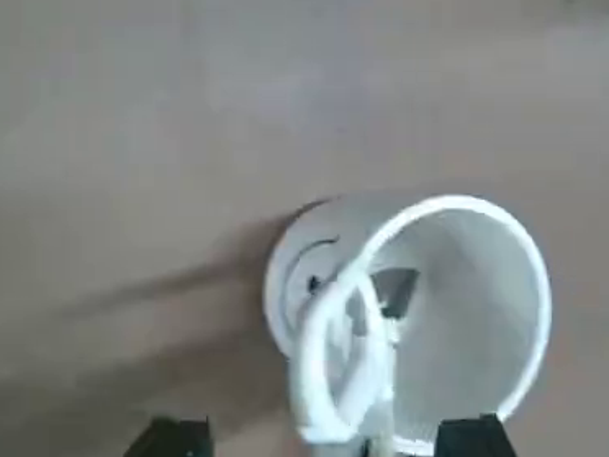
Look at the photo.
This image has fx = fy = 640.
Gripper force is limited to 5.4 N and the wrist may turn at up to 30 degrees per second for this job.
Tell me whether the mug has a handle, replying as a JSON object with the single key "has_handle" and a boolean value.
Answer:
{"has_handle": true}
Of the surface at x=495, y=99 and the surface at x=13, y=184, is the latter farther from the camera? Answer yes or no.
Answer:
no
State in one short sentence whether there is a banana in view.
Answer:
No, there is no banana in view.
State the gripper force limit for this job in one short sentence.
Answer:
The gripper force limit is 5.4 N.
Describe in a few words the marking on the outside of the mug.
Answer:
dark curved lines and a dark spot
